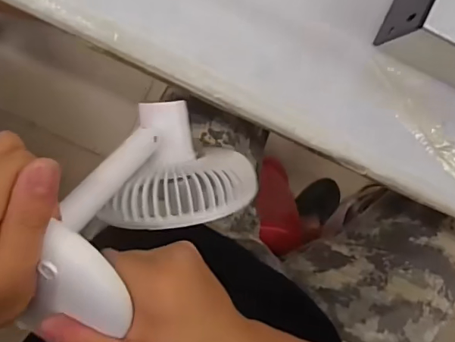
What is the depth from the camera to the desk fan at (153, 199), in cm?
31.2
